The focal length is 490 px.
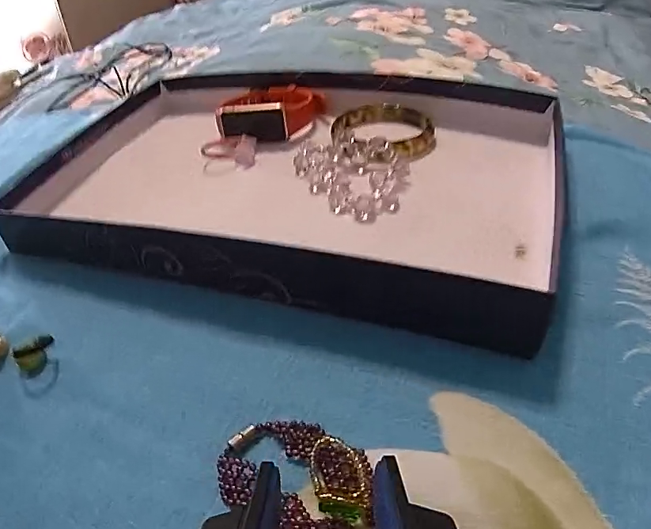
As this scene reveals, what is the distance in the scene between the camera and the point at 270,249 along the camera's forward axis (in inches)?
6.77

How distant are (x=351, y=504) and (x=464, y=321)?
7.2cm

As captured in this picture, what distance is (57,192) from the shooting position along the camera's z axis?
0.288 meters

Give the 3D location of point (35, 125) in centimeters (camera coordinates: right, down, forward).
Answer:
(-30.8, -16.5, 44.5)

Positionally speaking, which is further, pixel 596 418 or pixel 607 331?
pixel 607 331

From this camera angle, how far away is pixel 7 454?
0.488ft

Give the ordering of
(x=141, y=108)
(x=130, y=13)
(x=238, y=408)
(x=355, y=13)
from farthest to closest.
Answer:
(x=130, y=13) → (x=355, y=13) → (x=141, y=108) → (x=238, y=408)

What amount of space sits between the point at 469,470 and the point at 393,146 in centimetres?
18.1

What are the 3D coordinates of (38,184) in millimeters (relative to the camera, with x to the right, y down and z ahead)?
(-183, -59, 273)

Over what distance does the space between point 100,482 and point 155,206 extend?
0.540 feet

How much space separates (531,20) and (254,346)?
102.6cm

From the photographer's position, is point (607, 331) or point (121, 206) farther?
point (121, 206)

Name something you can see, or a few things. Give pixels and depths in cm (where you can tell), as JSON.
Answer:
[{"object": "dark blue tray", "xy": [289, 276], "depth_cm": 17.8}, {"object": "purple bead bracelet", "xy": [304, 514]}, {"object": "gold-green pendant", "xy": [340, 482], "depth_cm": 12.9}]

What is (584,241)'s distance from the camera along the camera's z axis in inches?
8.05

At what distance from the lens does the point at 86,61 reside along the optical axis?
1011 mm

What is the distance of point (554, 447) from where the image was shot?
0.132 metres

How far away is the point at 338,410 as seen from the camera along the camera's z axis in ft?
0.500

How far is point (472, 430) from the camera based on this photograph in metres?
0.141
